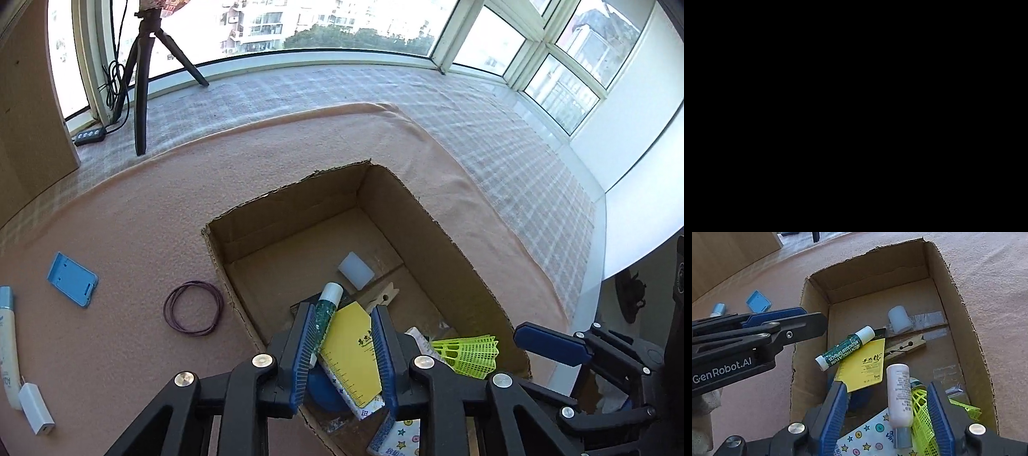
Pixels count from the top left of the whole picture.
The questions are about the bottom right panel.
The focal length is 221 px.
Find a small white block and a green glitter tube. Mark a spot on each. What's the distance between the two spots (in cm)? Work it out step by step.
Small white block: pixel (899, 320), depth ~ 25.1 cm
Green glitter tube: pixel (846, 348), depth ~ 23.2 cm
Offset across the image ~ 6.6 cm
Depth offset = 25.1 - 23.2 = 1.9 cm
Total distance = sqrt(offset across the image**2 + depth offset**2) = sqrt(6.6**2 + 1.9**2) = 6.9 cm
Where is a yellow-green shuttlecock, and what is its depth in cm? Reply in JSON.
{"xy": [922, 425], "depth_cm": 16.4}
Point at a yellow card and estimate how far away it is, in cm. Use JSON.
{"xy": [866, 368], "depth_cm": 21.4}
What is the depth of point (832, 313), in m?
0.302
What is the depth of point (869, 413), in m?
0.219
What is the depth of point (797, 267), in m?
0.404
